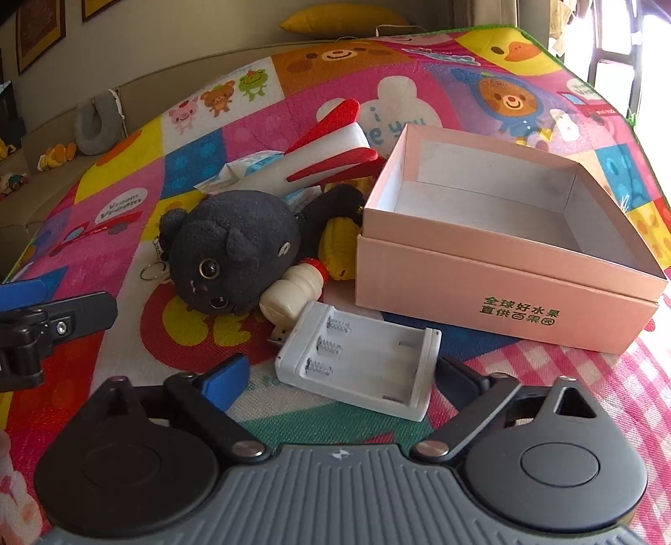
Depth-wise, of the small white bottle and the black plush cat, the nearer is the black plush cat.
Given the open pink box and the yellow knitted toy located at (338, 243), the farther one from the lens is the yellow knitted toy.
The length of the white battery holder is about 0.074 m.
